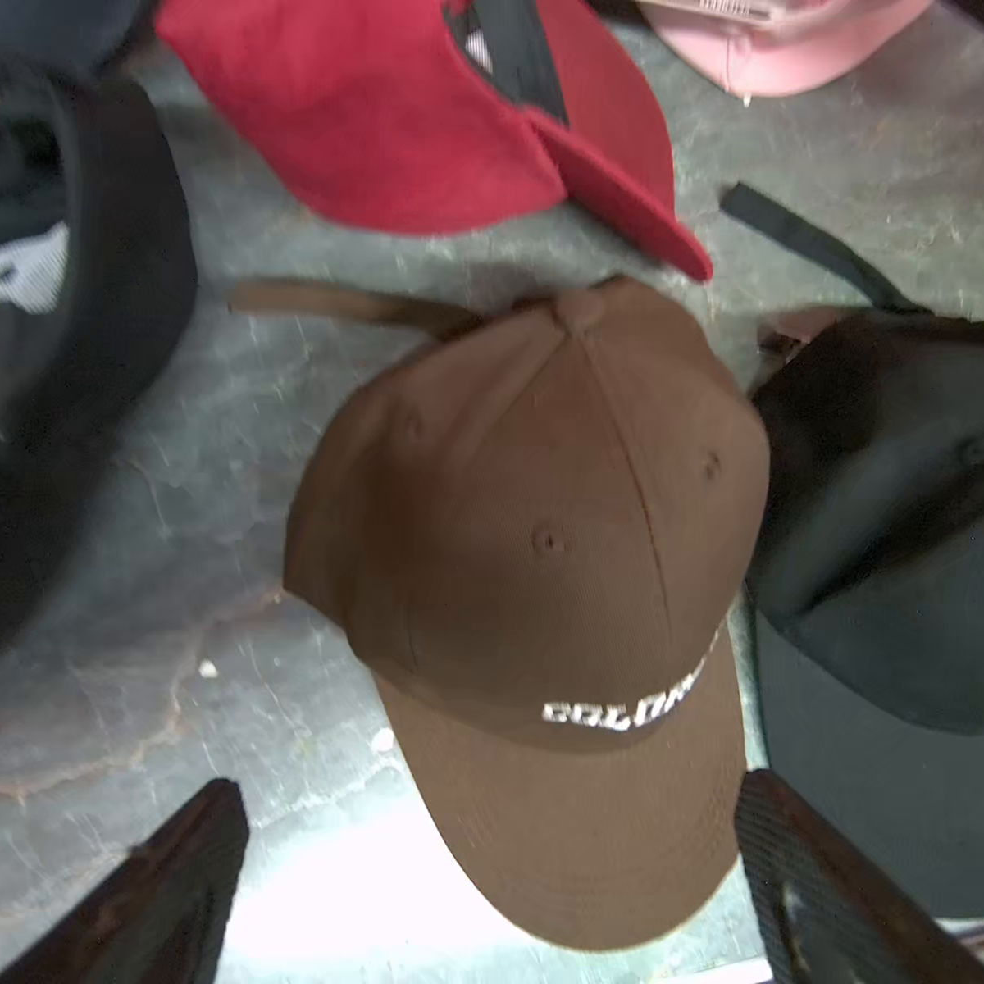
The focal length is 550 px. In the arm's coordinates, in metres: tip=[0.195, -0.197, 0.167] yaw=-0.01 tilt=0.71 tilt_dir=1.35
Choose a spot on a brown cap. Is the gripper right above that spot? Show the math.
Brown cap: pixel (544, 526)
Spot straight below the gripper: (429, 691)
Gap right in the picture: about 0.023 m
Gap up in the picture: about 0.052 m
Picture right, in the arm's axes = (cos(yaw), sin(yaw)) = (cos(-0.01), sin(-0.01)) = (1.000, -0.010)
Picture up, in the arm's axes = (-sin(yaw), cos(yaw)) = (0.010, 1.000)
Move = gap right * picture right + gap up * picture up = 0.023 * (1.000, -0.010) + 0.052 * (0.010, 1.000) = (0.024, 0.052) m
New position = tip + move = (0.195, -0.197) + (0.024, 0.052) = (0.219, -0.145) m
Distance to move = sqrt(0.024^2 + 0.052^2) = 0.057 m
Lined up (within 0.02 m)? 0.057 >= 0.02, so no
